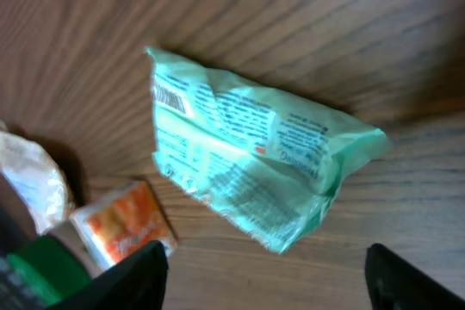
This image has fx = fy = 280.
<question>Would shifting the green packet at (x=261, y=150) a little to the left in the picture bring it closer to the green-lidded jar there?
1) yes 2) no</question>
<answer>1</answer>
<question>If the arm slides the green-lidded jar to the right in the image, does that move it away from or toward the green packet at (x=261, y=150)?
1) away from 2) toward</question>
<answer>2</answer>
<question>Suppose you tipped the photo onto its side so its top edge faced right. Which of the green packet at (x=261, y=150) or the green-lidded jar would sit nearer the left edge?
1) the green packet 2) the green-lidded jar</question>
<answer>2</answer>
